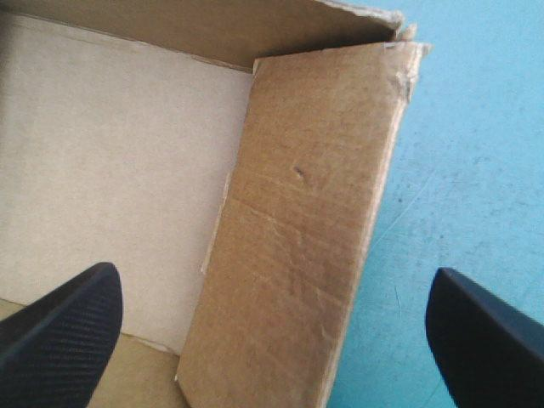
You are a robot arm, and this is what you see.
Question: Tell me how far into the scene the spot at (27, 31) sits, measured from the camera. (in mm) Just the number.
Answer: 258

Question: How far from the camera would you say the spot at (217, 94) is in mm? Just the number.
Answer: 248

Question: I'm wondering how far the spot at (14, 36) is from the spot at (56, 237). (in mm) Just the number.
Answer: 126

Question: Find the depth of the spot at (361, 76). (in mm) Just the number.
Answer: 149

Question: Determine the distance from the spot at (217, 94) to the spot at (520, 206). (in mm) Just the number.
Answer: 184

